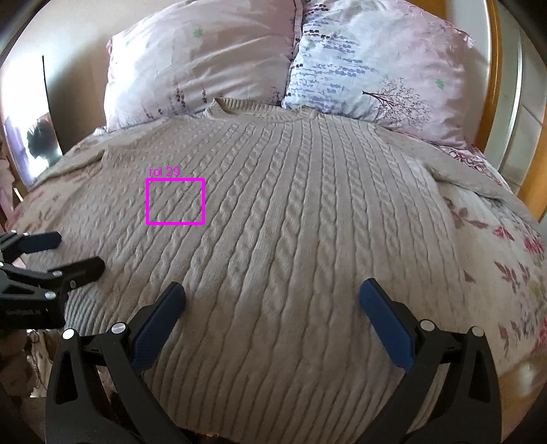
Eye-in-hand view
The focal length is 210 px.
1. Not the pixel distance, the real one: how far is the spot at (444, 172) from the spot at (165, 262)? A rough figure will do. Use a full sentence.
From the spot at (444, 172) to the spot at (165, 262) it is 35 centimetres.
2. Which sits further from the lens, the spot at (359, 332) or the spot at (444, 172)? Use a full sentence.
Comparing the spot at (444, 172) with the spot at (359, 332), the object at greater depth is the spot at (444, 172).
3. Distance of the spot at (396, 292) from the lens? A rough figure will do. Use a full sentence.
Along the camera's viewing axis, the spot at (396, 292) is 10 centimetres out.
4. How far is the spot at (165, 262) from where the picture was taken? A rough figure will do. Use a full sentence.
Seen from the camera, the spot at (165, 262) lies at a depth of 12 centimetres.
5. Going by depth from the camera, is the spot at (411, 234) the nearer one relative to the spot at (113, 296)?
no
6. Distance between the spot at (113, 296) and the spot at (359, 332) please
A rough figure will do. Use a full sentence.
The direct distance between the spot at (113, 296) and the spot at (359, 332) works out to 15 centimetres.
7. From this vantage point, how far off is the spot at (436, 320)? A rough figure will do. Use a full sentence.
Seen from the camera, the spot at (436, 320) lies at a depth of 8 centimetres.
